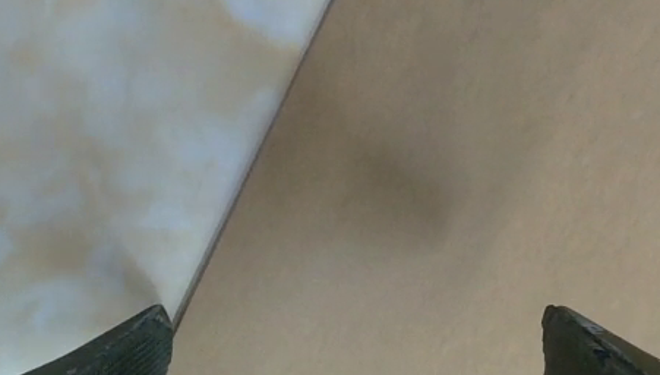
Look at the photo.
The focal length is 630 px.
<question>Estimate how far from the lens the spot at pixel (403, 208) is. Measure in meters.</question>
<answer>Roughly 0.163 meters.</answer>
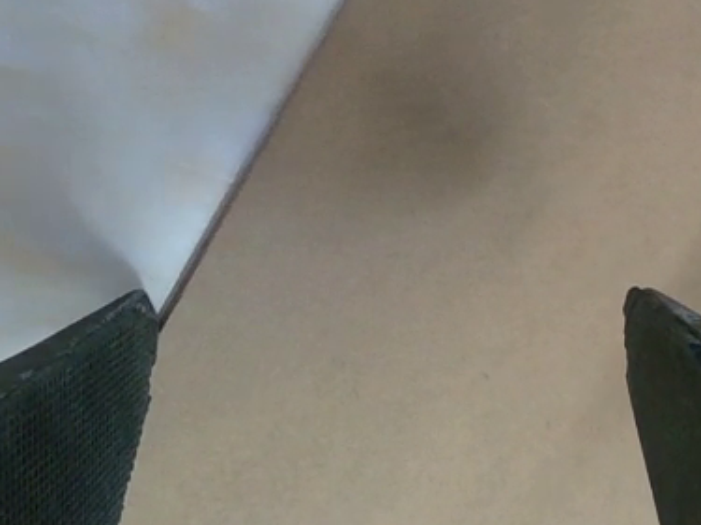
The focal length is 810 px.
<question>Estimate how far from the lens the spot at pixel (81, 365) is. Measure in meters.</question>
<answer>Roughly 0.116 meters.</answer>
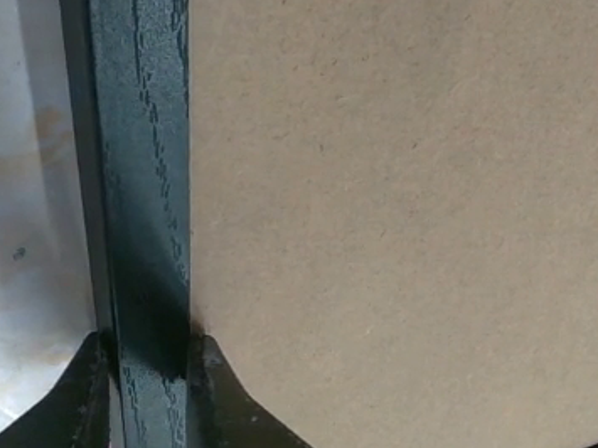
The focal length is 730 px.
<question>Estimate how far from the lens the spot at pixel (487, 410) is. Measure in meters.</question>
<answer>Roughly 0.226 meters.</answer>
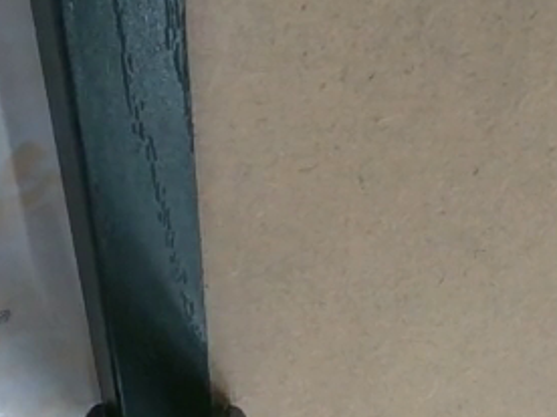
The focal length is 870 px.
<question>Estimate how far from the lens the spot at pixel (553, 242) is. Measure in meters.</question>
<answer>Roughly 0.163 meters.</answer>
